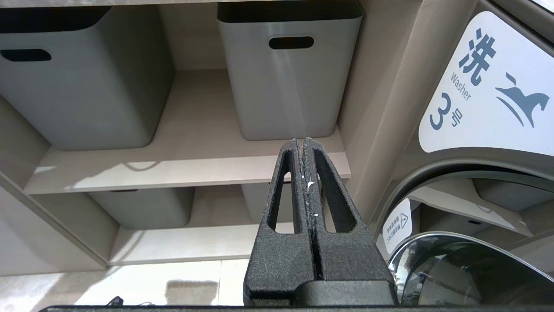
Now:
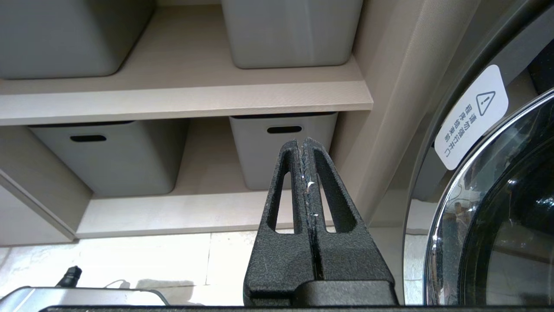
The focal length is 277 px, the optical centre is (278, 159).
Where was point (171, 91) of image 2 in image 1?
[194, 162]
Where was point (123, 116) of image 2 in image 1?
[159, 185]
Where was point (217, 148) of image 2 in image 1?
hidden
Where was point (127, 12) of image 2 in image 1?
[156, 92]
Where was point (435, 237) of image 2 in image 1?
hidden
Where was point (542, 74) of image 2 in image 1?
[422, 223]
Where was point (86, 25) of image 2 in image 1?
[131, 116]
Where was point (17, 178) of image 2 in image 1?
[68, 224]
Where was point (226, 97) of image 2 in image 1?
[237, 168]
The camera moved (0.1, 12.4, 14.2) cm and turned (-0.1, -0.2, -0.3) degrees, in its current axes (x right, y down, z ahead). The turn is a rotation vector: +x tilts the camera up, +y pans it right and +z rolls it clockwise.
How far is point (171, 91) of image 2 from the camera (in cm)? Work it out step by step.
In image 1: (194, 162)
Lens distortion: small
Corrected for the turn = (194, 162) rotated by (0.1, 0.2, 0.3) degrees = (195, 161)
Disparity in y = 161 - 91 = 70 px
Pixels from centre = 161 - 159 = 2 px
Depth = (focal length * move down - pixels from centre * move ahead) / disparity = (277 * 12.4 - 2 * 14.2) / 70 = (3434.8 - 28.4) / 70 = 3406.4 / 70 = 48.7 cm
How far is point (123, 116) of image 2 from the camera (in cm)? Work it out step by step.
In image 1: (159, 185)
Lens distortion: small
Corrected for the turn = (159, 185) rotated by (0.1, 0.2, 0.3) degrees = (160, 184)
Disparity in y = 184 - 116 = 68 px
Pixels from centre = 184 - 159 = 25 px
Depth = (focal length * move down - pixels from centre * move ahead) / disparity = (277 * 12.4 - 25 * 14.2) / 68 = (3434.8 - 355) / 68 = 3079.8 / 68 = 45.3 cm
